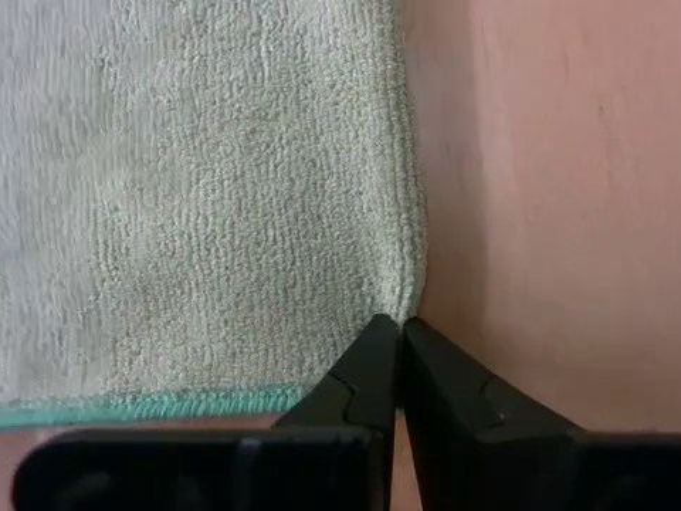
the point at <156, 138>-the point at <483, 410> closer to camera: The point at <483, 410>.
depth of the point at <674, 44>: 10 cm.
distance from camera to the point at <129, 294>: 12 cm.
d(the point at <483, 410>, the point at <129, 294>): 9 cm.
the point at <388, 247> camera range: 11 cm.
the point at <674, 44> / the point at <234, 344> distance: 12 cm.
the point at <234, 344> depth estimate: 11 cm.
